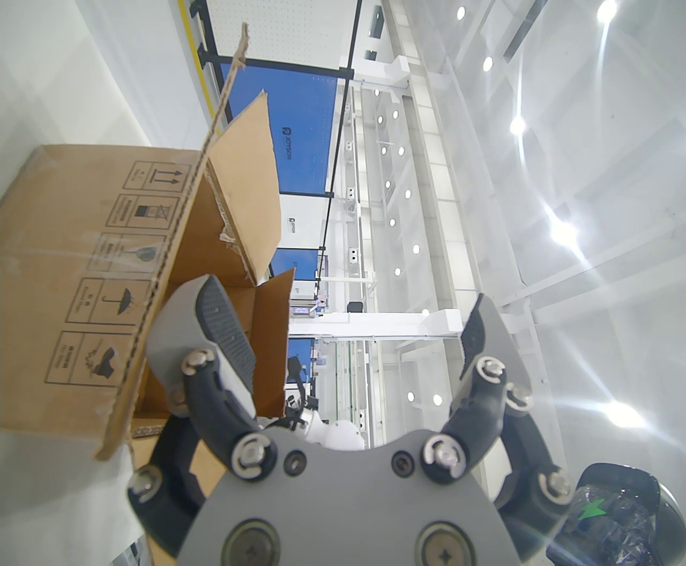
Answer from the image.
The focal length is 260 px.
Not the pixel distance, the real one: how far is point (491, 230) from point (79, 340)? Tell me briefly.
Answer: A straight line from point (491, 230) to point (79, 340) would be 532 cm long.
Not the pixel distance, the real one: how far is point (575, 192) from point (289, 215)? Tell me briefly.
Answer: A straight line from point (575, 192) to point (289, 215) would be 394 cm long.
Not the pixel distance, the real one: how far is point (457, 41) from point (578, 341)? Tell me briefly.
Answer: A straight line from point (457, 41) to point (578, 341) would be 626 cm long.
